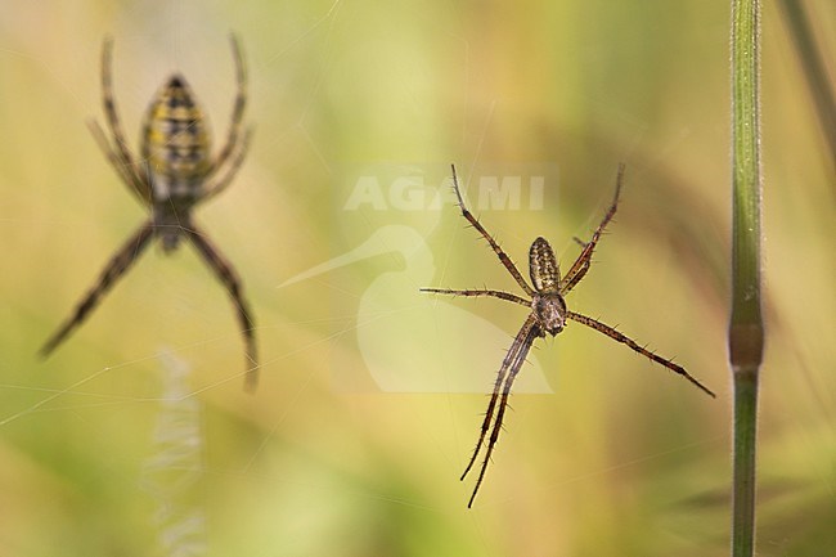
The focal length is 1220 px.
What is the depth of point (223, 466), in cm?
10.9
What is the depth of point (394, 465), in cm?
10.8
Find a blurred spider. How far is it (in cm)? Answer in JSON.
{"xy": [171, 185], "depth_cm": 10.3}
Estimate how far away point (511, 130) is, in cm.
10.7
